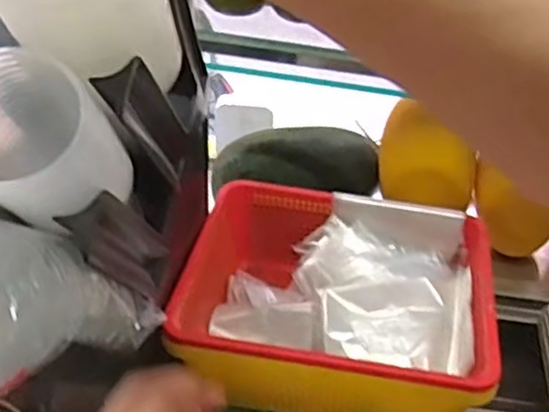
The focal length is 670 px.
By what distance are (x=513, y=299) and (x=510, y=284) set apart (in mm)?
23

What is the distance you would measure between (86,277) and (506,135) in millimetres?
325

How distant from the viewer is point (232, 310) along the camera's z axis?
80.9 cm

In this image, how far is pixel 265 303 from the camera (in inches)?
31.49

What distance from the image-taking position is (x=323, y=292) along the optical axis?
0.804 meters

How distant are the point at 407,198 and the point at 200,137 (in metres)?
0.326

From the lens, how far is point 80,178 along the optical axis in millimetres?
479

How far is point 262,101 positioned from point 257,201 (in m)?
0.289

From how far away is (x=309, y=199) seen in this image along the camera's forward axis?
868 mm

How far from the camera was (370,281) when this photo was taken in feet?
2.620

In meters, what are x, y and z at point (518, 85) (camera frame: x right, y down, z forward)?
(0.091, -0.045, 0.242)

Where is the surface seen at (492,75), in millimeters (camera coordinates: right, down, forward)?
(83, -50, 248)

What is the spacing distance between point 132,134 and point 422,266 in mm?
431

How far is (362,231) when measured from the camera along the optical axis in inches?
33.11

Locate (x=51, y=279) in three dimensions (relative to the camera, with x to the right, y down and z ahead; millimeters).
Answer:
(-136, 46, 441)

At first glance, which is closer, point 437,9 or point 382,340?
point 437,9

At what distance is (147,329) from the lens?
0.631m

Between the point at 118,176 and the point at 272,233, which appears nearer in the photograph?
the point at 118,176

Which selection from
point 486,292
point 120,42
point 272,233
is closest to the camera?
point 120,42

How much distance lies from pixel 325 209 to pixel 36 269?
1.596 ft

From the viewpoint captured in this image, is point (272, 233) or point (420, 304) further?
point (272, 233)

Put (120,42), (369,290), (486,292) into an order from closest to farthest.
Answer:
(120,42) < (486,292) < (369,290)

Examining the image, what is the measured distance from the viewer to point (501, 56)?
243 mm
